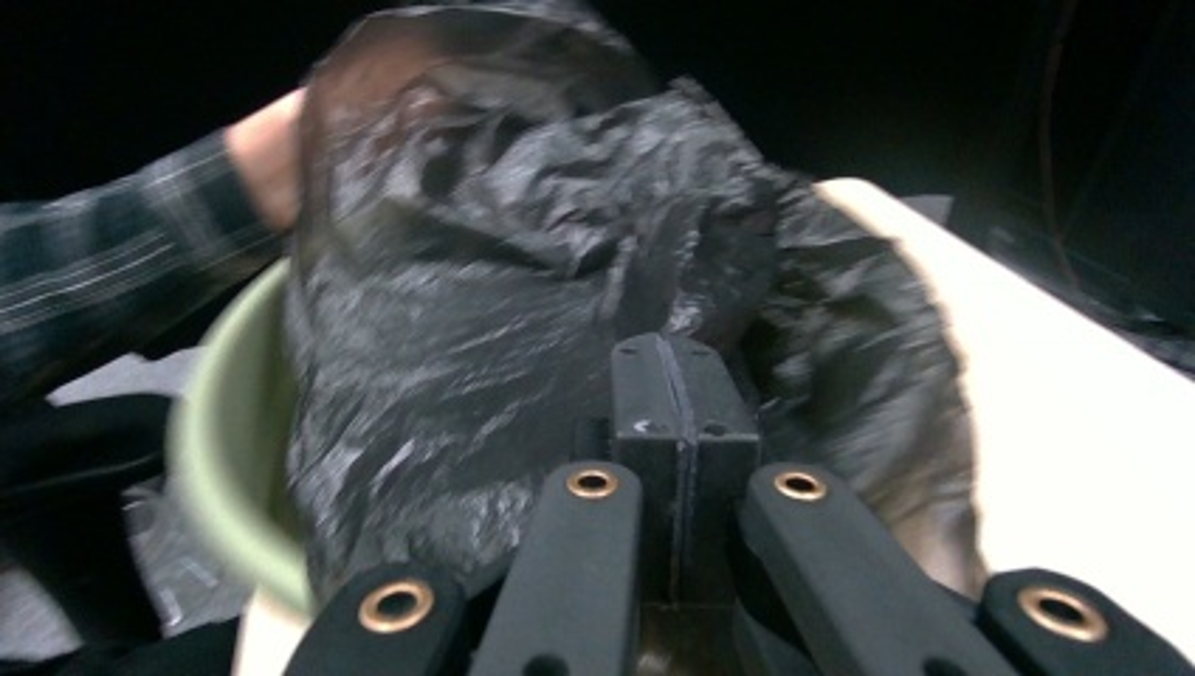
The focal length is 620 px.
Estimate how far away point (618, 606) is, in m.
0.054
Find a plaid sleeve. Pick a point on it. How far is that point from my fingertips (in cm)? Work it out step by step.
Where the fingertips would meet: at (645, 373), depth ≈ 11.2 cm
Plaid sleeve: at (125, 252), depth ≈ 33.8 cm
Forward = object depth - fingertip depth = 33.8 - 11.2 = 22.6 cm
Right of the fingertips ≈ -27.1 cm
Down from the fingertips ≈ -5.4 cm
Distance = √(forward² + right² + down²) = √(22.6² + (-27.1)² + (-5.4)²) = 35.7 cm
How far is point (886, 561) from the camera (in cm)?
6.0
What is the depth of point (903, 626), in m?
0.052
